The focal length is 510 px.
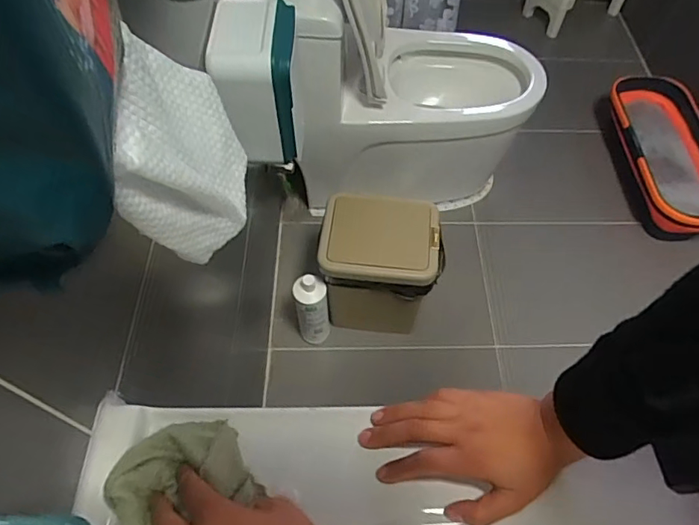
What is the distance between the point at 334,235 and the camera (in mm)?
1089

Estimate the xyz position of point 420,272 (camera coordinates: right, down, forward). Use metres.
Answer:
(0.151, 0.021, 1.072)

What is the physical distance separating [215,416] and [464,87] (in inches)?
52.24

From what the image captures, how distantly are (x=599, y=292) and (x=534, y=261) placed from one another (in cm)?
22.2

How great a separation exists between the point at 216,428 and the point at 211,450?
0.023 metres

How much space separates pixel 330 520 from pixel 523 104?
3.725 ft

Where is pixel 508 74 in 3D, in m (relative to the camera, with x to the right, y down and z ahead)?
(0.465, -0.547, 1.453)

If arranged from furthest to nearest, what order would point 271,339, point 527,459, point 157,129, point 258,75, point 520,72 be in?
point 520,72 > point 271,339 > point 258,75 > point 527,459 > point 157,129

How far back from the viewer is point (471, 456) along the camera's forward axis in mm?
396

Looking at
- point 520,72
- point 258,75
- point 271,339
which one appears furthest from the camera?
point 520,72

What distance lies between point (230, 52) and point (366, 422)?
1.797 ft

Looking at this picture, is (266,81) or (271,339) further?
(271,339)

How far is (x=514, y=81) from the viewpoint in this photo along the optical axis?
4.773ft

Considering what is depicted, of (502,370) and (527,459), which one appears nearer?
(527,459)

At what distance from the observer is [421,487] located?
16.34 inches

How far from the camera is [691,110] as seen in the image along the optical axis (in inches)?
66.81

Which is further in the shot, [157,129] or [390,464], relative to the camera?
[390,464]

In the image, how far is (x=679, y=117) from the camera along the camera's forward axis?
5.480 ft

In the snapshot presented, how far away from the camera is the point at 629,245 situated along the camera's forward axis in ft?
4.989

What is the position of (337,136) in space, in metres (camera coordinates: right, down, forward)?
(-0.027, -0.313, 1.266)

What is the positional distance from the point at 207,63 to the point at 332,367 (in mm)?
873

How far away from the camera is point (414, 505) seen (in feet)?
1.341

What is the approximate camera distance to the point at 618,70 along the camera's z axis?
2.117 meters
